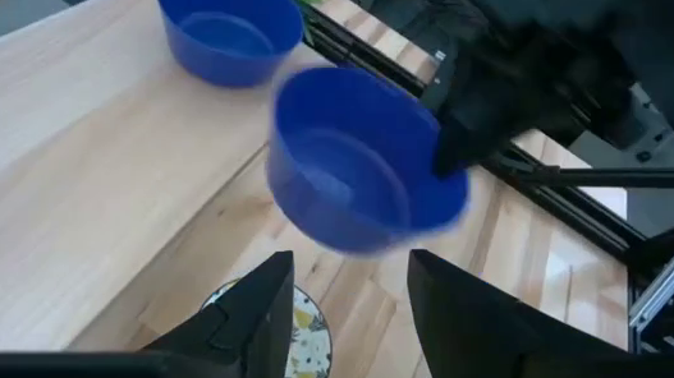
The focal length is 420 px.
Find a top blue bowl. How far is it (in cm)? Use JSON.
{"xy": [233, 21], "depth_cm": 37.1}
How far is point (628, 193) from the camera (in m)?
0.766
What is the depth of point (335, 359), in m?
0.415
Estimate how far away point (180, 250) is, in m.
0.420
